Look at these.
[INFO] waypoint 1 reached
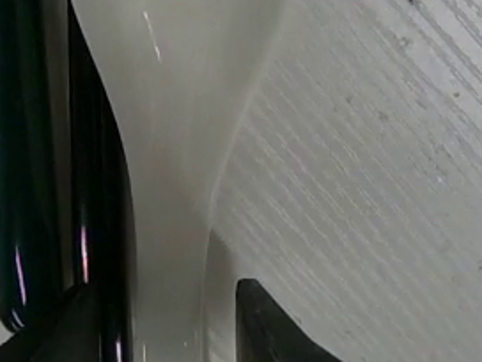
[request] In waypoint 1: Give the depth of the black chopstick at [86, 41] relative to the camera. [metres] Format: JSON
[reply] {"answer_m": 0.142}
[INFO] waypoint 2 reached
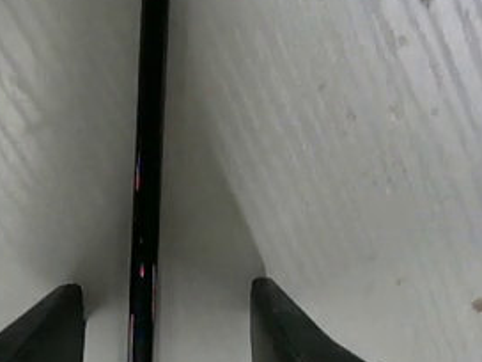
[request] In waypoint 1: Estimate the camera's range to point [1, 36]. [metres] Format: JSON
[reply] {"answer_m": 0.137}
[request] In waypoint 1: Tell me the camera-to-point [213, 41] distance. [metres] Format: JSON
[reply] {"answer_m": 0.143}
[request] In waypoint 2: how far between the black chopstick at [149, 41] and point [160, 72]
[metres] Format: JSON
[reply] {"answer_m": 0.006}
